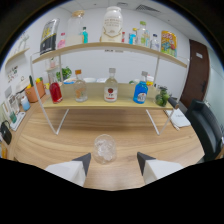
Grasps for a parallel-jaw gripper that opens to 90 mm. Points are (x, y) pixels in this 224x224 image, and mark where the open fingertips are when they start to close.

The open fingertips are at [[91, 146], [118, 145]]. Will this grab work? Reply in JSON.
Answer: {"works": true}

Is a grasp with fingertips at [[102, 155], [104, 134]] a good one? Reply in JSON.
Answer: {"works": false, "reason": "blocked"}

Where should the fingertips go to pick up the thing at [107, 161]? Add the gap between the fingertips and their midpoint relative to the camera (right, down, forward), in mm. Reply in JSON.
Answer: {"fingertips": [[90, 150], [119, 149]], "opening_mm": 90, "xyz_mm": [-22, 118, 254]}

